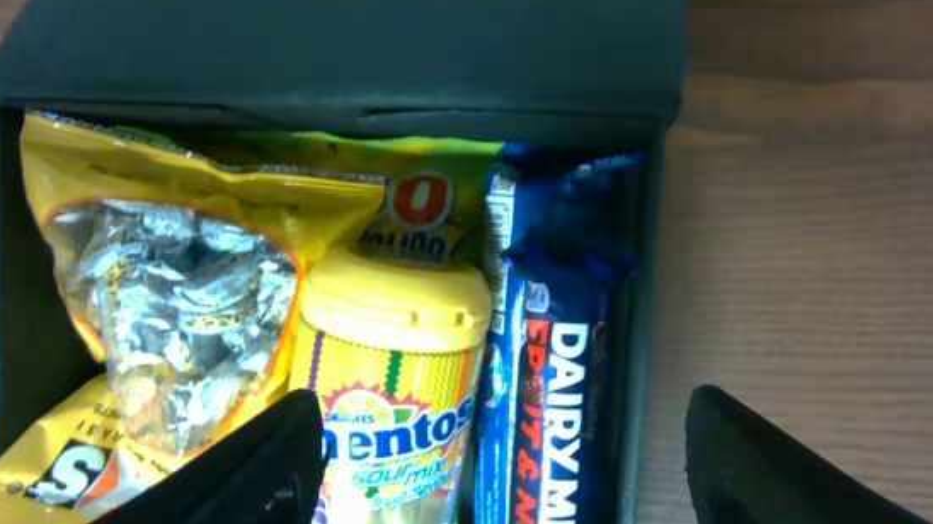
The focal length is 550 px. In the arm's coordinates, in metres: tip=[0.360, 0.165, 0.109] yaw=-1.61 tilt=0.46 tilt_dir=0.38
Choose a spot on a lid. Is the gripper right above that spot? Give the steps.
Lid: pixel (409, 307)
Where the gripper would land: (536, 361)
Error right in the image ~ -0.033 m
Error up in the image ~ 0.014 m
Image right, in the arm's axes = (cos(yaw), sin(yaw)) = (cos(-1.61), sin(-1.61)) = (-0.039, -0.999)
Image up, in the arm's axes = (-sin(yaw), cos(yaw)) = (0.999, -0.039)
Move = error right * image right + error up * image up = -0.033 * (-0.039, -0.999) + 0.014 * (0.999, -0.039) = (0.015, 0.032) m
New position = tip + move = (0.360, 0.165) + (0.015, 0.032) = (0.375, 0.197) m
Distance to move = sqrt(0.015**2 + 0.032**2) = 0.035 m
Lined up (within 0.02 m)? 0.035 >= 0.02, so no
